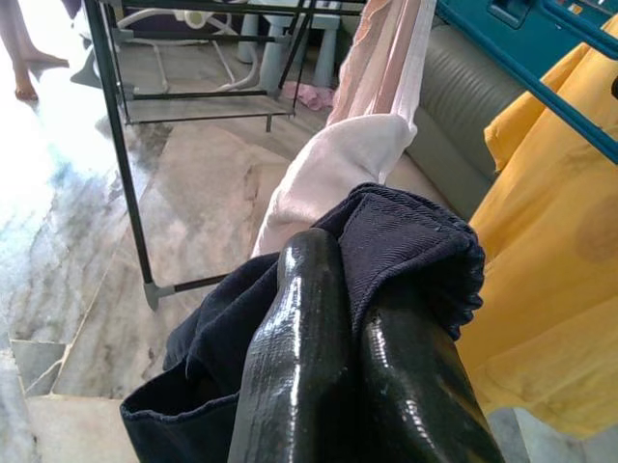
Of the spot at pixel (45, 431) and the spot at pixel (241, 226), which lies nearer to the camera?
The spot at pixel (45, 431)
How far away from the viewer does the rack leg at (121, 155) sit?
Around 67.7 centimetres
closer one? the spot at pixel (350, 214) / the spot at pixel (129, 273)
The spot at pixel (350, 214)
